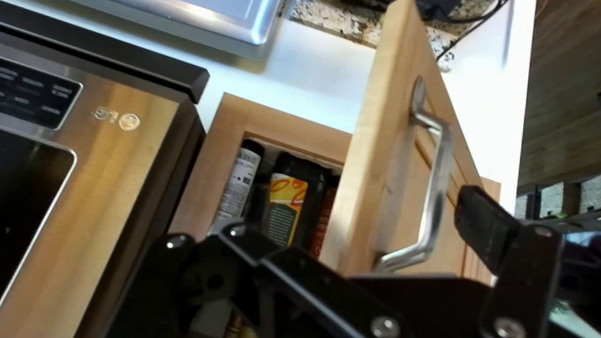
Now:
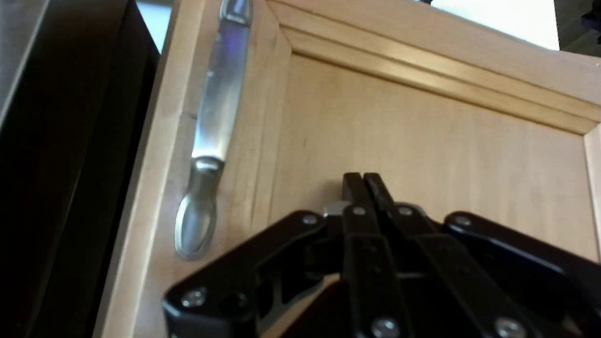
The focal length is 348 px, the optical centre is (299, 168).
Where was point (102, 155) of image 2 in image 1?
[168, 195]
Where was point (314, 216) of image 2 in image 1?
on the gripper
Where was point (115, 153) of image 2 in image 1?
[174, 193]
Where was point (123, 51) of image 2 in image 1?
[188, 142]
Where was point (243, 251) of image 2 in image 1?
on the gripper
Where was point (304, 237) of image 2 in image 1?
on the gripper
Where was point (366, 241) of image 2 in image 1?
on the gripper
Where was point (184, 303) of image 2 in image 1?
on the gripper
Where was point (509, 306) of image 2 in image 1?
on the gripper
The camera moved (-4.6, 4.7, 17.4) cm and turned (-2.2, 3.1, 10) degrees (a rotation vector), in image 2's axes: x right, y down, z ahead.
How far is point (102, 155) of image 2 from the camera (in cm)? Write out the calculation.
In image 1: (168, 195)
Lens distortion: small
Without the rotation = (168, 195) rotated by (2.2, -3.1, -10) degrees = (152, 206)
Shift in y = 206 - 155 = 51 px
Pixels from centre = 206 - 168 = 38 px
Depth = (focal length * move down - pixels from centre * move ahead) / shift = (348 * 4.7 - 38 * 17.4) / 51 = (1635.6 - 661.2) / 51 = 974.4 / 51 = 19.1 cm
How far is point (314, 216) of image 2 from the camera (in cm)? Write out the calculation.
In image 1: it moves with the camera, so can't triangulate
Estimated depth ~ 12.3 cm
